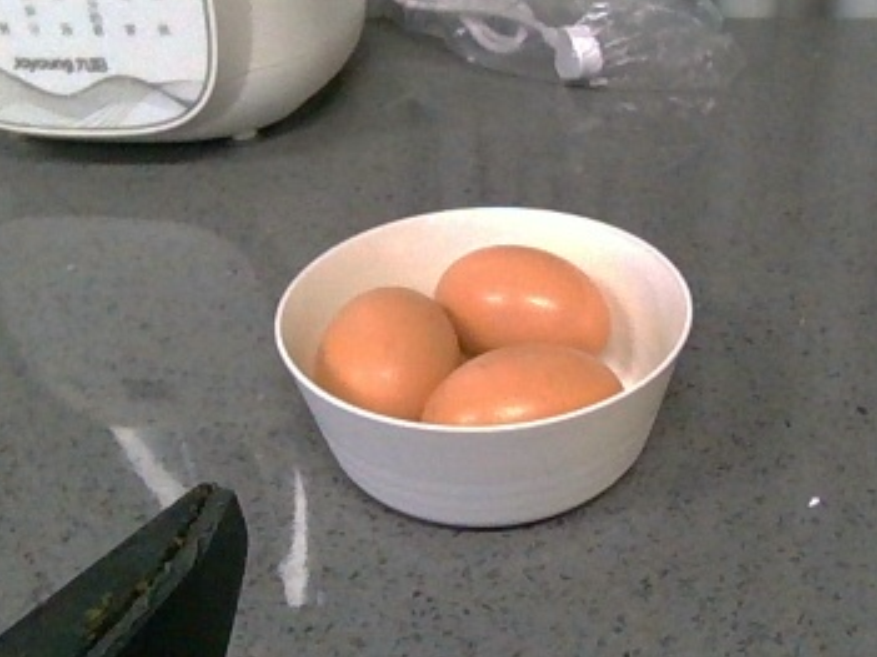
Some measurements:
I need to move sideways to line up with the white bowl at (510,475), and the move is 0.7 inches left.
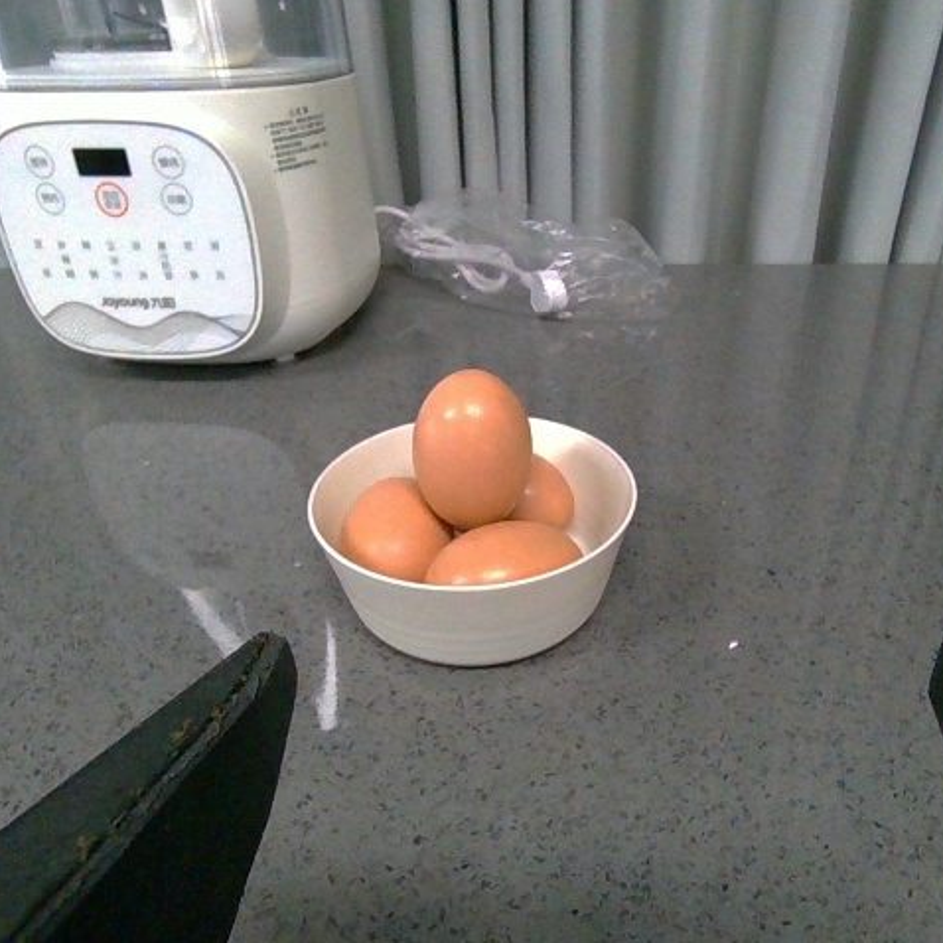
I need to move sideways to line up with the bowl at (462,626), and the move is 1.2 inches left.
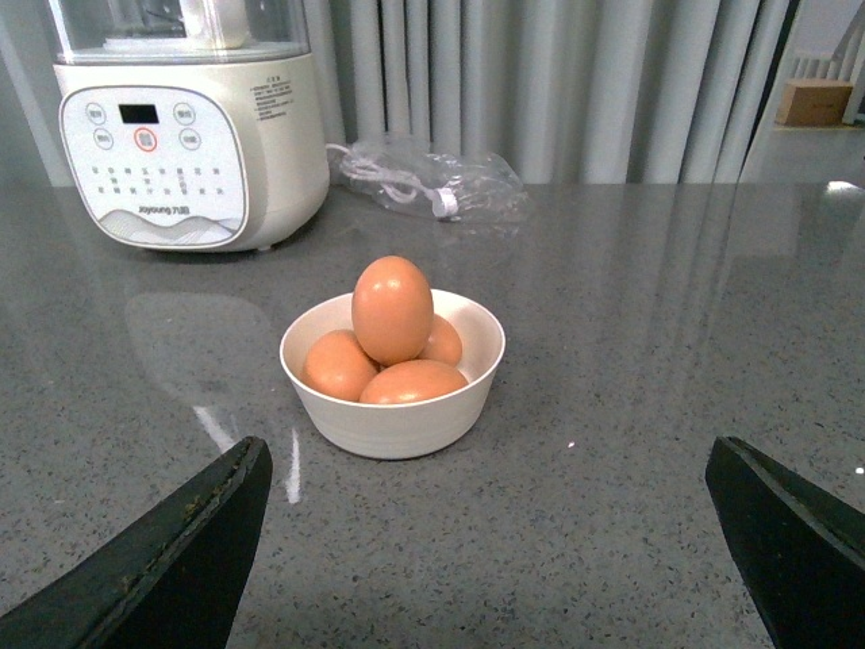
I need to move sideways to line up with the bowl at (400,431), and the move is 0.9 inches left.
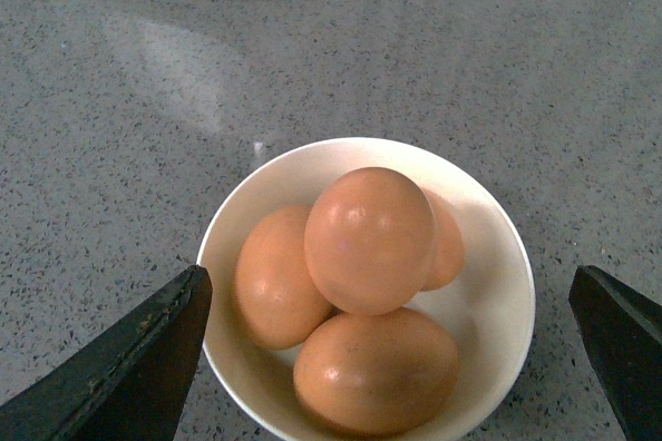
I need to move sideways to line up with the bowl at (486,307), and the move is 1.8 inches right.
